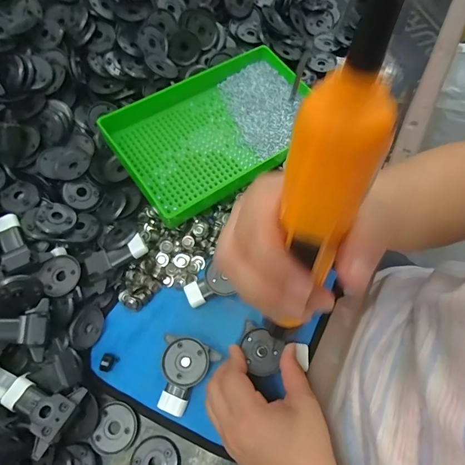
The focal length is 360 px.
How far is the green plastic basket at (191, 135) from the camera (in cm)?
42.8
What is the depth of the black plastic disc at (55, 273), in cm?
36.6
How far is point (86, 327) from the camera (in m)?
0.359
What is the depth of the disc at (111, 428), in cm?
32.8
